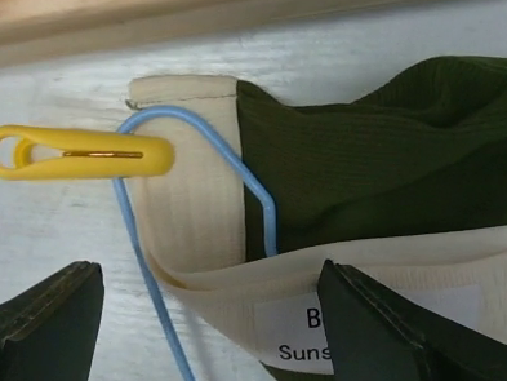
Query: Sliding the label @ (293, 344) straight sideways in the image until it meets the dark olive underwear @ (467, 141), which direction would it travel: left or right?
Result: Right
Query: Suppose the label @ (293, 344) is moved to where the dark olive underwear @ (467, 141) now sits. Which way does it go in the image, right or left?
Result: Right
